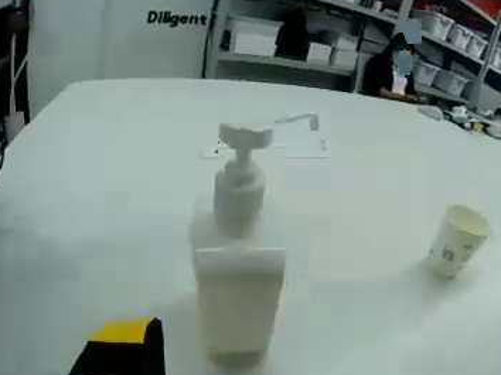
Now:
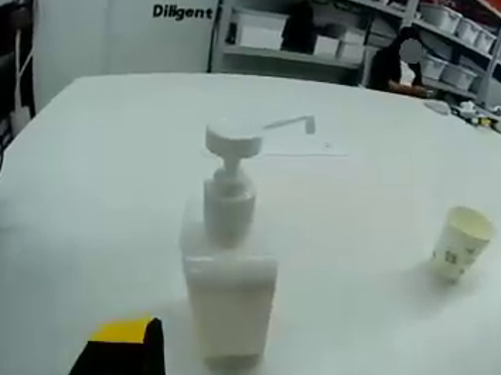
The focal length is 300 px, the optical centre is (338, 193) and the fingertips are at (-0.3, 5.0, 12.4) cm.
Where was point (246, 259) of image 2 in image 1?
[256, 250]
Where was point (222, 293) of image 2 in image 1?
[231, 284]
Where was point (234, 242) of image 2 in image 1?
[244, 233]
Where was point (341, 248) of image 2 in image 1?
[342, 246]
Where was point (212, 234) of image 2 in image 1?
[223, 224]
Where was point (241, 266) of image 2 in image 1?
[250, 257]
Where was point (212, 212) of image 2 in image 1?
[223, 203]
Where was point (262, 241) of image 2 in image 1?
[271, 233]
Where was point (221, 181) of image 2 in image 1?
[232, 173]
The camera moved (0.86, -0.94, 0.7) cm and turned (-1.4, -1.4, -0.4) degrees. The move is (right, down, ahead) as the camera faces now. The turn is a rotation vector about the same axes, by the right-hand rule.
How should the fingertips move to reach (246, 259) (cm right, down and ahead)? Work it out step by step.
Same point in image 1: (256, 250)
Lens distortion: small
Corrected for the turn = (256, 250) rotated by (1.4, 1.4, 0.4) degrees = (264, 242)
Parallax in x = 264 − 246 = 18 px
Pixels from centre = 264 − 338 = -74 px
Depth = (focal length × move right − pixels from centre × move ahead) ÷ parallax = (300 × 0.86 − (-74) × 0.7) ÷ 18 = (258 − (-51.8)) ÷ 18 = 309.8 ÷ 18 = 17.2 cm
Right of the camera ≈ -5.5 cm
Down from the camera ≈ 4.0 cm
From the fingertips = (right, down, depth) − fingertips = (-5.5, 4.0, 17.2) − (-0.3, 5.0, 12.4) = (-5.2, -1.0, 4.8) cm
Is that point where the fingertips would close? no
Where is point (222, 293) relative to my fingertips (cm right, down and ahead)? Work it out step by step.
Same point in image 1: (231, 284)
Lens distortion: too large to triangulate
Depth by eye ≈ 16.3 cm
Right of the camera ≈ -6.9 cm
Down from the camera ≈ 6.0 cm
From the fingertips = (right, down, depth) − fingertips = (-6.9, 6.0, 16.3) − (-0.3, 5.0, 12.4) = (-6.6, 1.0, 3.9) cm
Is that point where the fingertips would close? no
